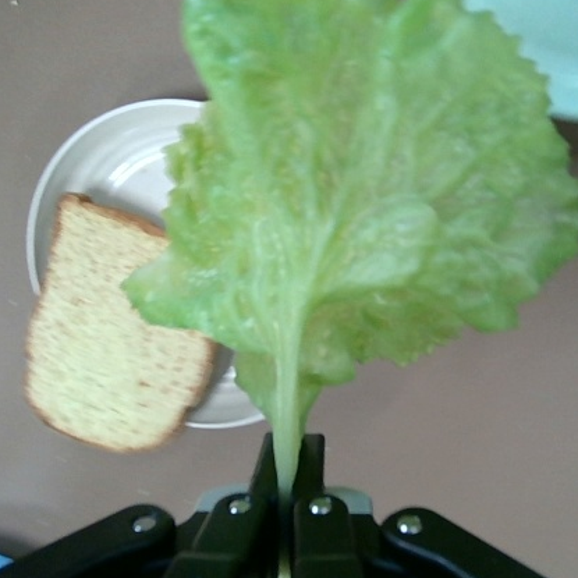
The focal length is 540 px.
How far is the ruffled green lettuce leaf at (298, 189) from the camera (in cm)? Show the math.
True size: about 11.8 cm
Opposite edges: (142, 314), (501, 28)
Apparent size = sqrt((501 - 142)^2 + (314 - 28)^2) = 459 px
Distance from the camera = focal length * true size / apparent size = 540 * 11.8 / 459 = 13.9 cm
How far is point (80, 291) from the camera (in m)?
0.31
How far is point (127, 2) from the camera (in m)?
0.30
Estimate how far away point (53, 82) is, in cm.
32.2
